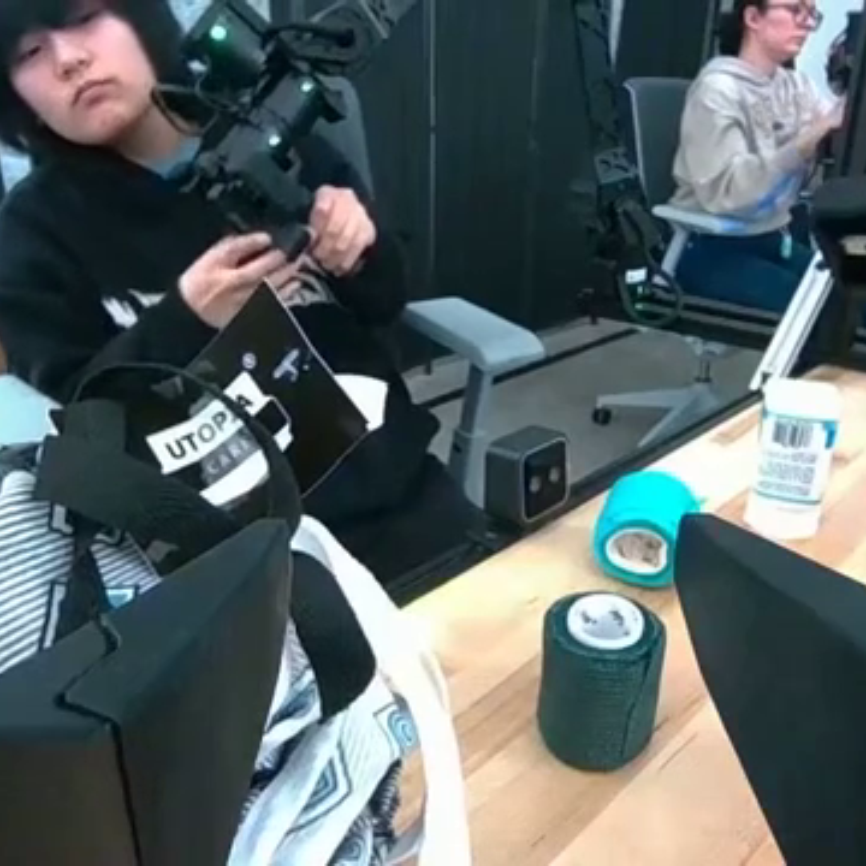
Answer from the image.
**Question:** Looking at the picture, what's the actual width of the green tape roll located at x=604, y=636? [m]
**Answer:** 0.042 meters.

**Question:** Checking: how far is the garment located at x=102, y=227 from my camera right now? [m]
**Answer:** 0.665 meters.

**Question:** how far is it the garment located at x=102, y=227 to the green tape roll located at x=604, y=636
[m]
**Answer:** 0.568 meters.

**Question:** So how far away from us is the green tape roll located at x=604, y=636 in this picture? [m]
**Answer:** 0.287 meters.

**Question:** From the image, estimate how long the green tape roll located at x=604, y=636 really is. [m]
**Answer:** 0.066 meters.

